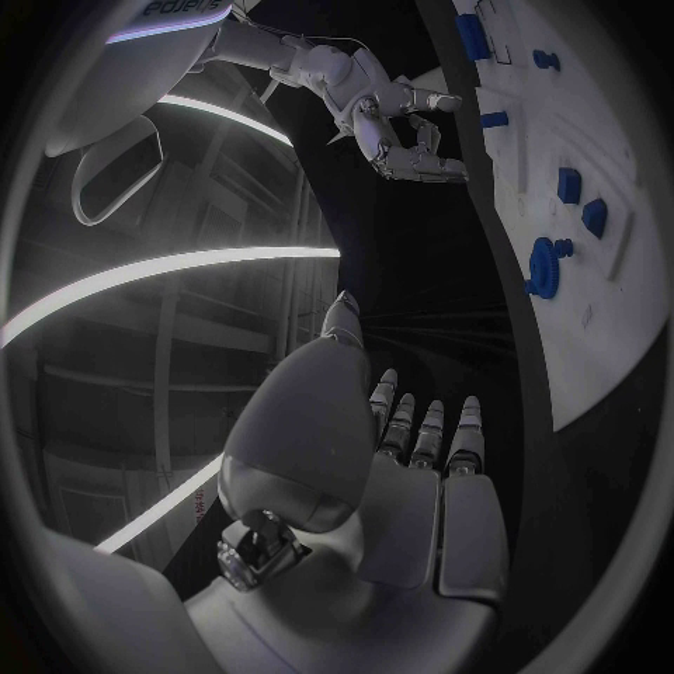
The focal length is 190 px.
> Give the depth of the spot at pixel (169,295) relative to the camera. A rough figure will do. Use a full sentence.
The estimated depth of the spot at pixel (169,295) from the camera is 1.6 m.
